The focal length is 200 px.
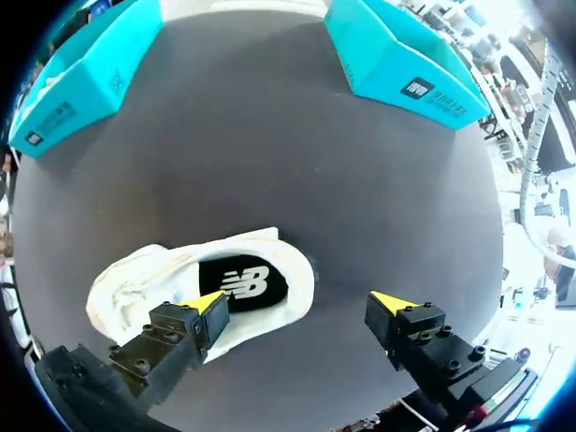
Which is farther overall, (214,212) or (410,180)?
(410,180)

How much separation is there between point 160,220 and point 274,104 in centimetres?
22.1

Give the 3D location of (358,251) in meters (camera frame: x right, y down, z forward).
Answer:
(0.097, 0.048, 0.255)

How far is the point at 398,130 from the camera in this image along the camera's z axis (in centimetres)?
30.0

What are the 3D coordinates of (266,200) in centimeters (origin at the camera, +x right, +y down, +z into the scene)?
(-2.7, -1.9, 23.8)

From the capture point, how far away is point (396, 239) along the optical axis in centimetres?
27.0

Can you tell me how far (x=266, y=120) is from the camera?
249 mm

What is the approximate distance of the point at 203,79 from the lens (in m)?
0.237

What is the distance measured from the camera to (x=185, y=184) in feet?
0.723

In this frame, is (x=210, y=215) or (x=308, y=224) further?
(x=308, y=224)

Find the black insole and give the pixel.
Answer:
[243,284]

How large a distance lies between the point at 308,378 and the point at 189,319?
0.257m

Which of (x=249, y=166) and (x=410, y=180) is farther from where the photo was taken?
(x=410, y=180)

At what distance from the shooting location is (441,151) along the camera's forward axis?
32.7 centimetres

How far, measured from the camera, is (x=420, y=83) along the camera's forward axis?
0.223 meters

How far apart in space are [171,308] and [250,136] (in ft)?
0.731

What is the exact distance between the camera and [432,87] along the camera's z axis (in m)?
0.223

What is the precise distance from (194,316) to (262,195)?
0.178m
